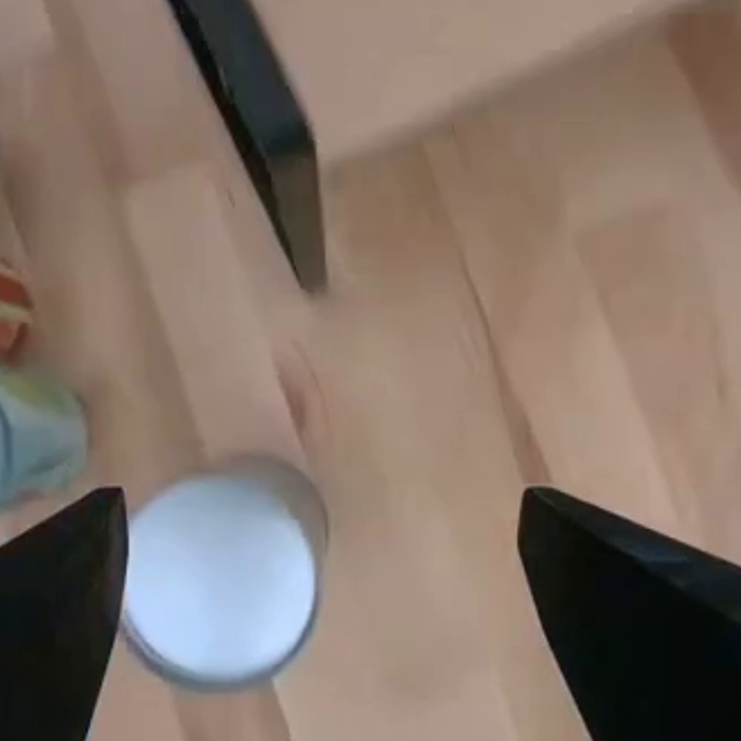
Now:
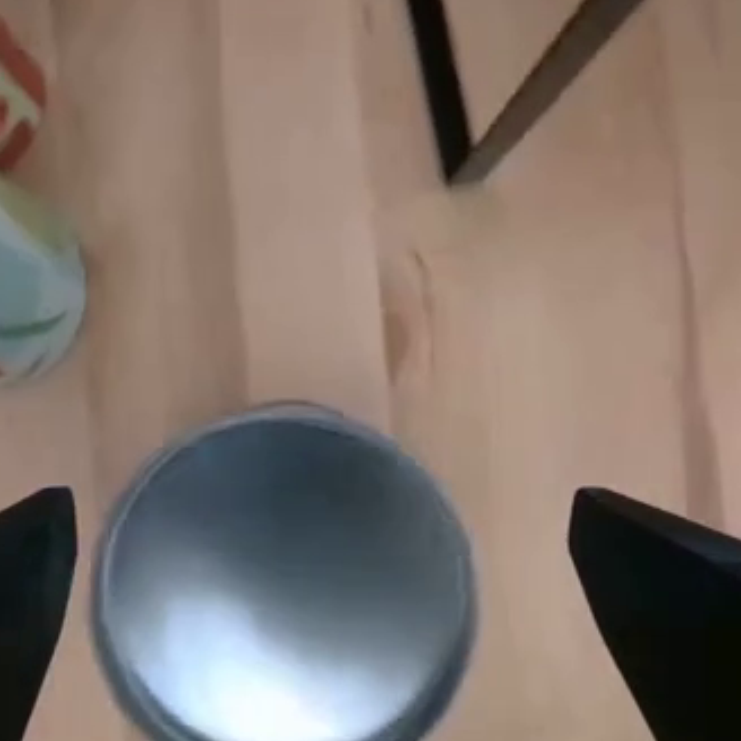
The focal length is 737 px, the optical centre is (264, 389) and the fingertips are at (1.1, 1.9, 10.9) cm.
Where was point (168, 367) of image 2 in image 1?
[152, 459]
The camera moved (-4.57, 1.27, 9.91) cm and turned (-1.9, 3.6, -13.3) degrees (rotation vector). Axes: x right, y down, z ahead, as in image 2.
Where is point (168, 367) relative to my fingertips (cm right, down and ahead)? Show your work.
In image 1: (152, 459)
Lens distortion: small
Without the rotation = (152, 459) rotated by (1.9, -3.6, 13.3) degrees = (94, 402)
Disparity in x = 94 - 168 = -74 px
Pixels from centre = 94 - 264 = -170 px
Depth = (focal length * move right - pixels from centre * move ahead) / disparity = (737 * (-4.57) - (-170) * 9.91) / (-74) = (-3368.09 - (-1684.7)) / (-74) = -1683.39 / (-74) = 22.7 cm
Right of the camera = (x - centre x) * depth / focal length = (168 - 264) * 22.7 / 737 = -3.0 cm
Down from the camera = (y - centre y) * depth / focal length = (367 - 389) * 22.7 / 737 = -0.7 cm
From the fingertips = (right, down, depth) - fingertips = (-3.0, -0.7, 22.7) - (1.1, 1.9, 10.9) = (-4.1, -2.6, 11.8) cm
Would closing now pinch that exact spot? no
